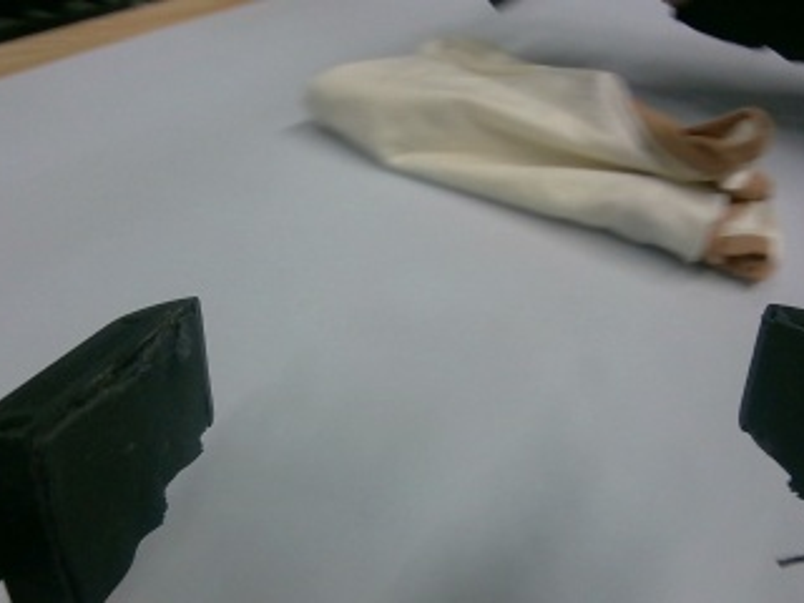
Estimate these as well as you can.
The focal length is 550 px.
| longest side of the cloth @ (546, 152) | 22.6 cm |
